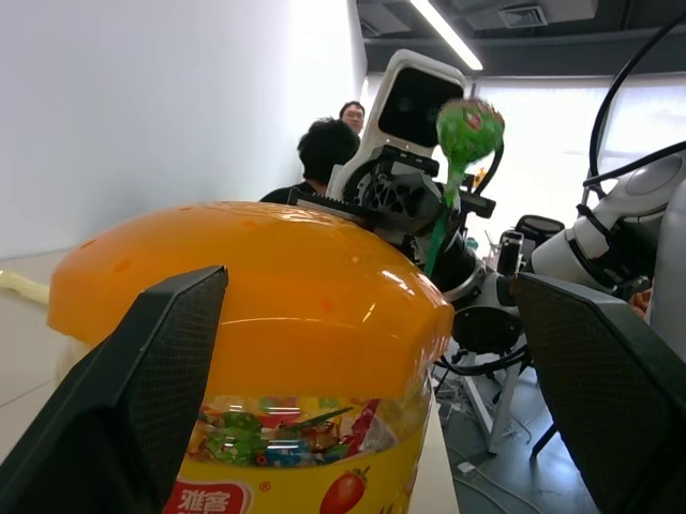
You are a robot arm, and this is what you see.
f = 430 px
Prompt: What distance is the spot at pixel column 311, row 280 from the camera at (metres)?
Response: Approximately 0.111 metres.

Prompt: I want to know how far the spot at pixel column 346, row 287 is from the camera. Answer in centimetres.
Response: Approximately 11.4 centimetres.

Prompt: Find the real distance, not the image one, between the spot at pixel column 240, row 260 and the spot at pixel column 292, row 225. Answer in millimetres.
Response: Approximately 27 millimetres.

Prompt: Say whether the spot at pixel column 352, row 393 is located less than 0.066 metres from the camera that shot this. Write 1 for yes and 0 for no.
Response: 0

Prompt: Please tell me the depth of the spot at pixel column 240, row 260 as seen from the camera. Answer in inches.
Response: Approximately 4.4 inches.

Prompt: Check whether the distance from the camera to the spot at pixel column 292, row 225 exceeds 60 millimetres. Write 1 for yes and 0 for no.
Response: 1

